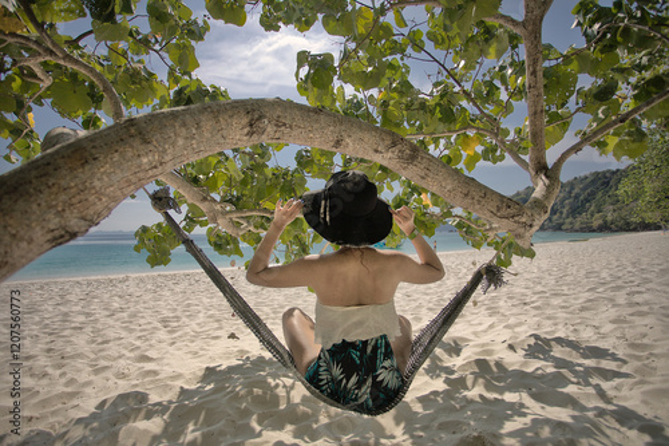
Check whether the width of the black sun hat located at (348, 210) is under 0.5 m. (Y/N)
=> Y
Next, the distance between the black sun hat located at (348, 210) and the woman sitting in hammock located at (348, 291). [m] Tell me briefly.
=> About 0.33 m apart.
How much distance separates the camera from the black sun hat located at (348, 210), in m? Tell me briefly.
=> The black sun hat located at (348, 210) sits about 1.41 m away.
